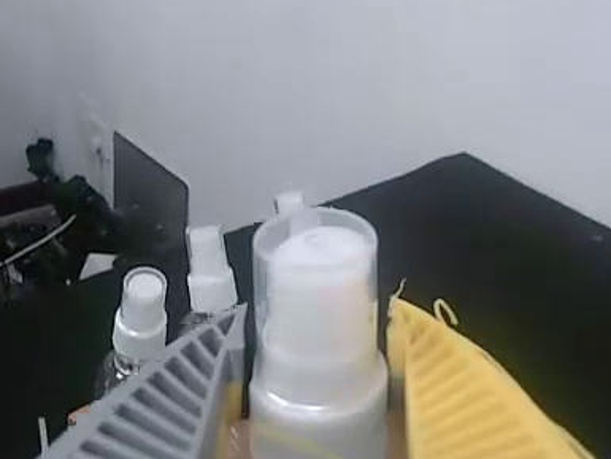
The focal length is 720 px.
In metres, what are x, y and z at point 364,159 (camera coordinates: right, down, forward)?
(0.078, -0.093, 0.958)

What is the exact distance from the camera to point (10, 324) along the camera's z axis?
51.2 centimetres

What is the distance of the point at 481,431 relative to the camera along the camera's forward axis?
9.6 cm

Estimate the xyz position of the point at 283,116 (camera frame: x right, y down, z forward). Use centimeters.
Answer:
(-3.3, -16.8, 107.2)

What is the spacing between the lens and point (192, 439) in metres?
0.093

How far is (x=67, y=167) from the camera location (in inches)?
74.29

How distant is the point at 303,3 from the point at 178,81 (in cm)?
40.5

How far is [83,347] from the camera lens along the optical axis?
0.499 meters

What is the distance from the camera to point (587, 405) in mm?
495

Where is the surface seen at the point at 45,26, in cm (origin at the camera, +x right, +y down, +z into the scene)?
(-62.4, -48.9, 176.3)

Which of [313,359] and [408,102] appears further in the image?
[408,102]

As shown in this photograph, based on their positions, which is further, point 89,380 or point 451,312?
point 451,312

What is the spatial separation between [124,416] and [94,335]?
0.433 m

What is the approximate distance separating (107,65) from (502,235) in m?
1.092

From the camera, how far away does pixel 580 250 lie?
0.667m

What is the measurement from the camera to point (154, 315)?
355mm

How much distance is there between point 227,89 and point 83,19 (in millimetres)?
560

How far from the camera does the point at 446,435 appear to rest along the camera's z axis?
97mm

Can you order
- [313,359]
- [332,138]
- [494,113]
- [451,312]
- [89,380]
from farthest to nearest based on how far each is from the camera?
[332,138] → [494,113] → [451,312] → [89,380] → [313,359]

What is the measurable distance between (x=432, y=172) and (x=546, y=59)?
16.6 centimetres

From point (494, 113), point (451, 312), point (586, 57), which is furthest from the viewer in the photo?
point (494, 113)

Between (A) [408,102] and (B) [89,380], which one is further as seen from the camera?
(A) [408,102]

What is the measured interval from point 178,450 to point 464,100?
2.461 feet
